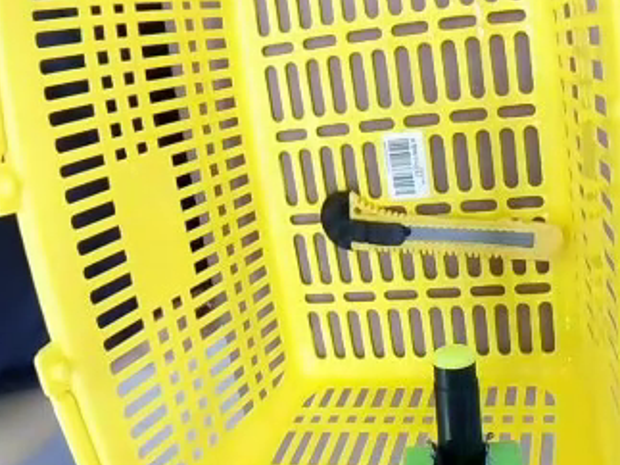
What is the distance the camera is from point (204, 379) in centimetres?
38.3

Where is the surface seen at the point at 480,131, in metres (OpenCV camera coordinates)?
(0.096, -0.058, 0.386)

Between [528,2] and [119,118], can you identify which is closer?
[119,118]

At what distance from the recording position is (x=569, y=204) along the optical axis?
1.230 ft

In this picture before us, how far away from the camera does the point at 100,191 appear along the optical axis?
0.326 m

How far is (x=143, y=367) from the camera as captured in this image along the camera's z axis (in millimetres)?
339

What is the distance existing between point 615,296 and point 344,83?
22.3cm

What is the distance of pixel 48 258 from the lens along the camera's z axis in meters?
0.292

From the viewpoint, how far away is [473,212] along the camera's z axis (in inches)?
15.74

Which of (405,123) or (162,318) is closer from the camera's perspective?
(162,318)

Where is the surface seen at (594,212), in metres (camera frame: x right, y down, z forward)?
(0.115, -0.009, 0.268)

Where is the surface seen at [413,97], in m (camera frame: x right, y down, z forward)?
(0.058, -0.078, 0.392)

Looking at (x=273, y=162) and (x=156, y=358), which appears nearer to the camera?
(x=156, y=358)

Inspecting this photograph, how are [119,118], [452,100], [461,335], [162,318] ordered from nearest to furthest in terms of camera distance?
[119,118] → [162,318] → [452,100] → [461,335]

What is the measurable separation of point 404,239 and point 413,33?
0.389 feet

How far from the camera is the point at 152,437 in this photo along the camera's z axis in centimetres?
34.3

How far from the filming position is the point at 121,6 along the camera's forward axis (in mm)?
331

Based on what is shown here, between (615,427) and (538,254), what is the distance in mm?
151

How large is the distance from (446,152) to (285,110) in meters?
0.102

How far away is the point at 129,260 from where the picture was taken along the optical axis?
0.336 meters

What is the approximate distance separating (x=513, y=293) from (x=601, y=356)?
0.128m

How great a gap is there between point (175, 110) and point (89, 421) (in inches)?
6.67

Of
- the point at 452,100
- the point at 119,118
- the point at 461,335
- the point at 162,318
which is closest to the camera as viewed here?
the point at 119,118
